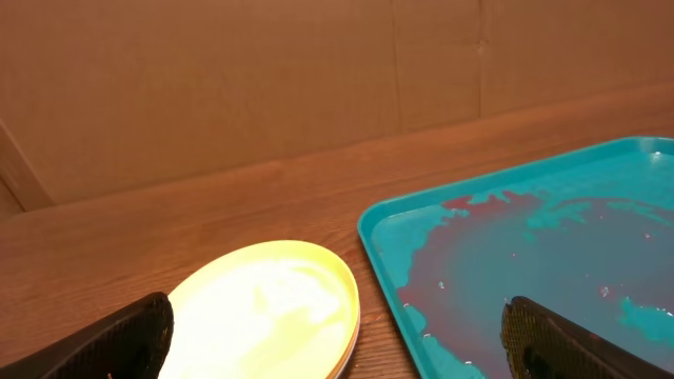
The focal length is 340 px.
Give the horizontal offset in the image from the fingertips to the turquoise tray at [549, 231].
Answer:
20.9cm right
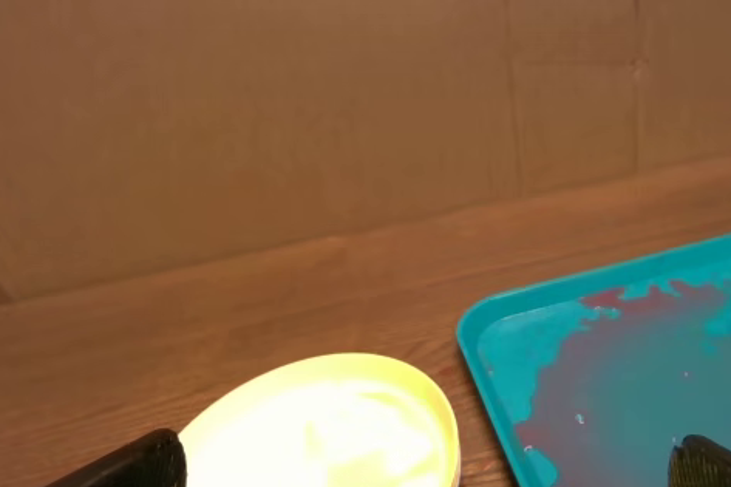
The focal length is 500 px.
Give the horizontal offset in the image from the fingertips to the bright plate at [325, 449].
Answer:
6.5cm left
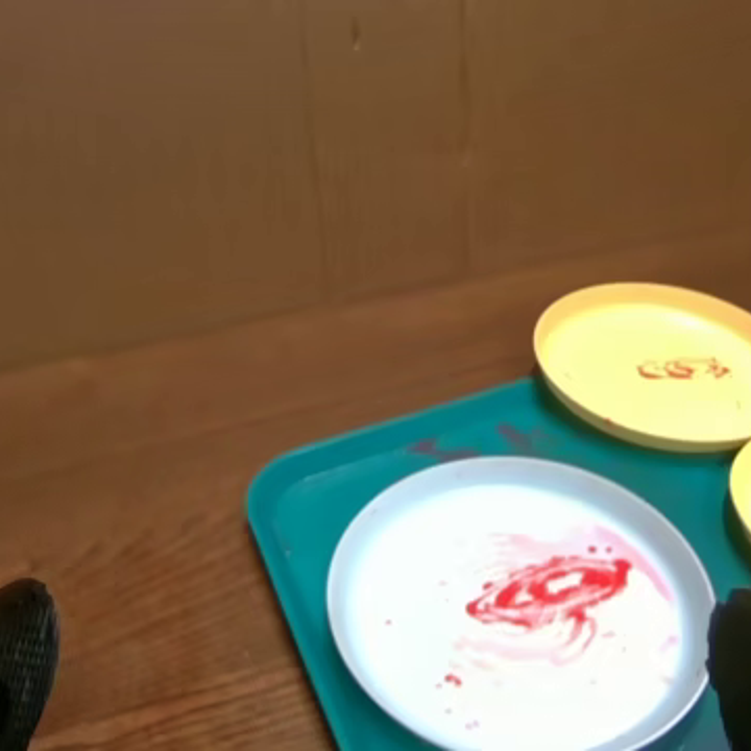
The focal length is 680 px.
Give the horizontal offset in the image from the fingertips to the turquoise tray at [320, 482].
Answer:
4.1cm left
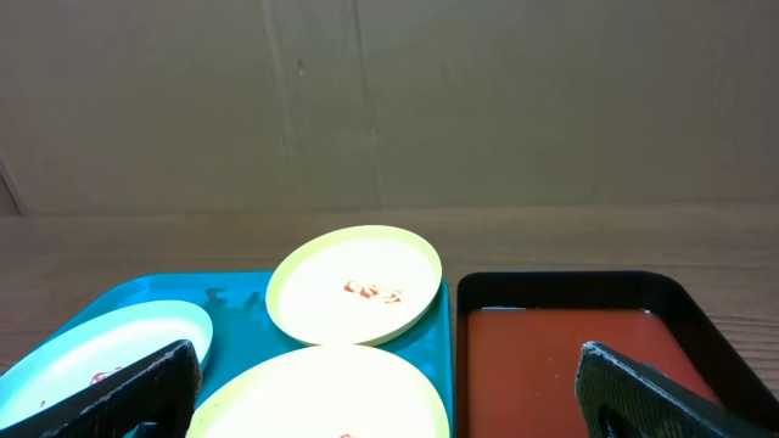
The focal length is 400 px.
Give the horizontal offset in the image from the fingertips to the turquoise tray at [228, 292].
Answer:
19.1cm left
